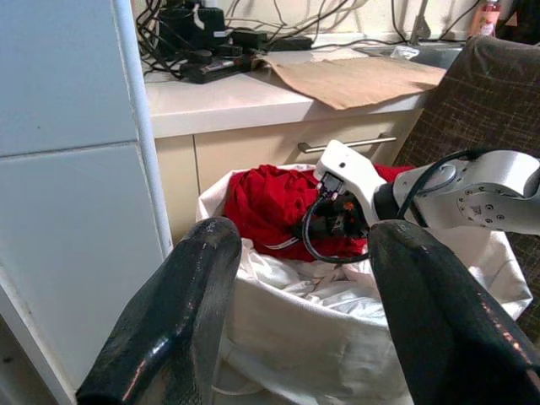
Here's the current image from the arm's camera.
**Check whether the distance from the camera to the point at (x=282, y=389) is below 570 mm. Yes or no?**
Yes

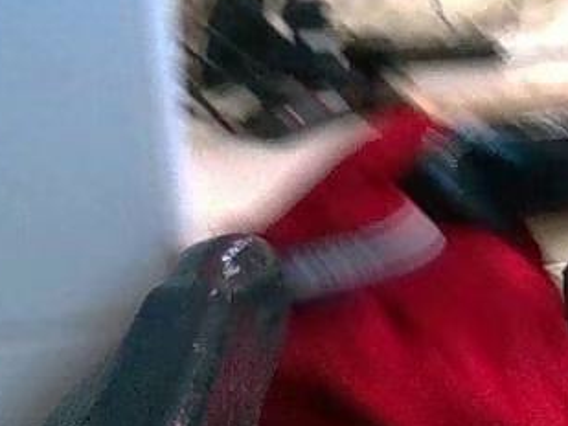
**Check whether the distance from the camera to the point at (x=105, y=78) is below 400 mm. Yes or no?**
Yes

